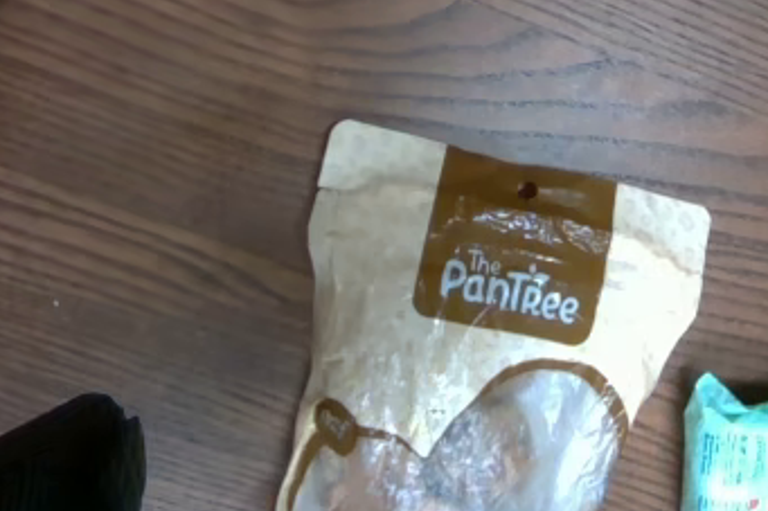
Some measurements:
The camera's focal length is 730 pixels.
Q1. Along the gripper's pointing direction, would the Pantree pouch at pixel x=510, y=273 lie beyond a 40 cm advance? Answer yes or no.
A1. no

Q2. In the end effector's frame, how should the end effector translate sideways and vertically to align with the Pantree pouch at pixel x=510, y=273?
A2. right by 1.0 cm, down by 7.7 cm

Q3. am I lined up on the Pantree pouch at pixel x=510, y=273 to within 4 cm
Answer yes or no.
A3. no

